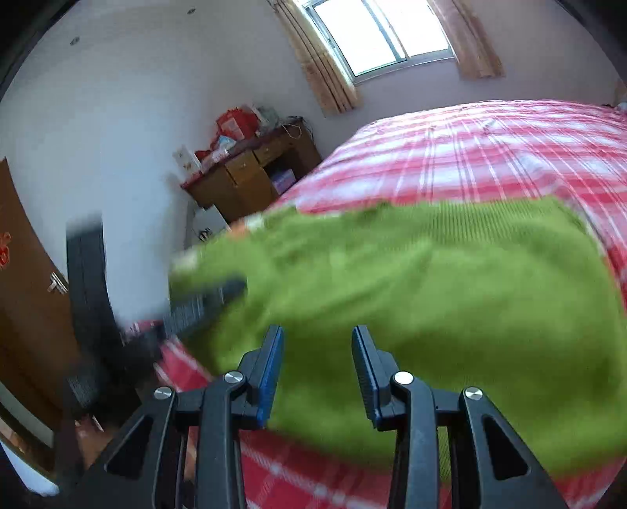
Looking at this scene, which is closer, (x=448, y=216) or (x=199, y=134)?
(x=448, y=216)

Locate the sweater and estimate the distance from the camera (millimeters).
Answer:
(451, 282), 168 millimeters

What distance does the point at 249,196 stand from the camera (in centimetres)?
158.2

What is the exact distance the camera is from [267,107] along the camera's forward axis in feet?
6.664

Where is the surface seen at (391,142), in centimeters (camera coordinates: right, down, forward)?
(22.8, -38.5, 63.2)

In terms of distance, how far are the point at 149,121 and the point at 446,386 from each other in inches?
91.01

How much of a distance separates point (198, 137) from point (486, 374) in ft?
7.785

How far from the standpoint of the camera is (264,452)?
143mm

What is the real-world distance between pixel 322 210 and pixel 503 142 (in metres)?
0.418

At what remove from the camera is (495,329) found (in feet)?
0.395

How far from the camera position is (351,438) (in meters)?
0.116

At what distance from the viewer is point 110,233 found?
4.020 ft

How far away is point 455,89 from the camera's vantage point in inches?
49.34

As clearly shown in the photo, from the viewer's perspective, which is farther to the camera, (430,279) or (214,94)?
(214,94)

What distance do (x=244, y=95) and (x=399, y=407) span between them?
2846 mm

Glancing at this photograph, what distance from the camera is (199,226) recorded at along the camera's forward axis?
1.751 meters

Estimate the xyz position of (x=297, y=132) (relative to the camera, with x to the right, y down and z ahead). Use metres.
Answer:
(-0.166, -1.251, 1.947)

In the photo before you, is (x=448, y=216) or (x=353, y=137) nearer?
(x=448, y=216)
